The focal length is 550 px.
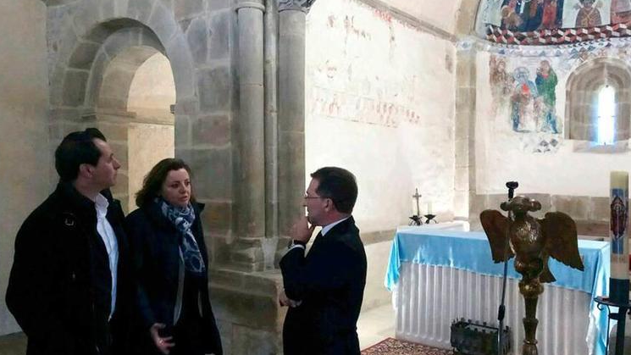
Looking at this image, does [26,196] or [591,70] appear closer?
[26,196]

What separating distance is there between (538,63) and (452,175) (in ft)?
6.44

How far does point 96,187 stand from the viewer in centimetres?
211

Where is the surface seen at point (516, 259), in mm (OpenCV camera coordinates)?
(820, 336, 2240)

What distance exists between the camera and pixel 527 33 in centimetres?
771

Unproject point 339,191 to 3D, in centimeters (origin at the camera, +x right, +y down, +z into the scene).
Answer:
(9, 5, 209)

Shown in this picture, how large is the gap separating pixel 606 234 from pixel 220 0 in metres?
5.75

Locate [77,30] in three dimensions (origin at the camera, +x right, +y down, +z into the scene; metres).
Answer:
(-2.21, -1.37, 5.23)

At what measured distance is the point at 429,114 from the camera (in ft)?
23.3

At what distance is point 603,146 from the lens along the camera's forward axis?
734 cm

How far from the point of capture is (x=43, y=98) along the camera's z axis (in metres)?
5.54

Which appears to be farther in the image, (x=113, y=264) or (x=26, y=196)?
(x=26, y=196)

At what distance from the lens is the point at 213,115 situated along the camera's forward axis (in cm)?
422

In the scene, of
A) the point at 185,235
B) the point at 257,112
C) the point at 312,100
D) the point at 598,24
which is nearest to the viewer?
the point at 185,235

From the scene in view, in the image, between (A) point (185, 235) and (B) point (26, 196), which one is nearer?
(A) point (185, 235)

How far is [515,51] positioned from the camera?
7.75 meters

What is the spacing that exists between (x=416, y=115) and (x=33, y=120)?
4.20 metres

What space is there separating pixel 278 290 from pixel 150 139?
3742 mm

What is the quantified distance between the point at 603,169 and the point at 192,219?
252 inches

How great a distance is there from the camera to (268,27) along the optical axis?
4.10 meters

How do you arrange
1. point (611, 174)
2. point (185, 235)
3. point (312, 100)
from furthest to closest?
point (312, 100)
point (185, 235)
point (611, 174)

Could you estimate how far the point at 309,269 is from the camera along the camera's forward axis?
6.62 ft

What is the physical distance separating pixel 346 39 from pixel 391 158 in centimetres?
149
